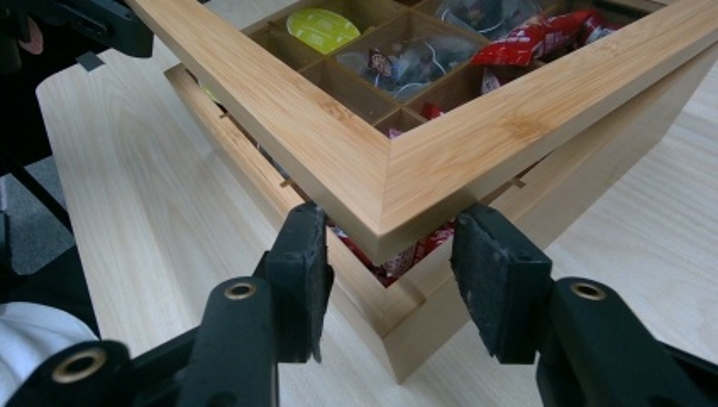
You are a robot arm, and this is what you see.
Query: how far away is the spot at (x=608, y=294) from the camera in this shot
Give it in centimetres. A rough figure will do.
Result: About 6 cm.
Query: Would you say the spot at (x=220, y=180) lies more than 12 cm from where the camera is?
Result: Yep.
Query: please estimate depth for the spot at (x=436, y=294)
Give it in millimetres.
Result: About 125 mm.
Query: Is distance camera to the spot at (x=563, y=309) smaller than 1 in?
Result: Nope.
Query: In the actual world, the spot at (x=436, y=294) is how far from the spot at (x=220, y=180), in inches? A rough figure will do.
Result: About 8 in.
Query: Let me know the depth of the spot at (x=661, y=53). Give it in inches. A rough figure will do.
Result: About 6 in.
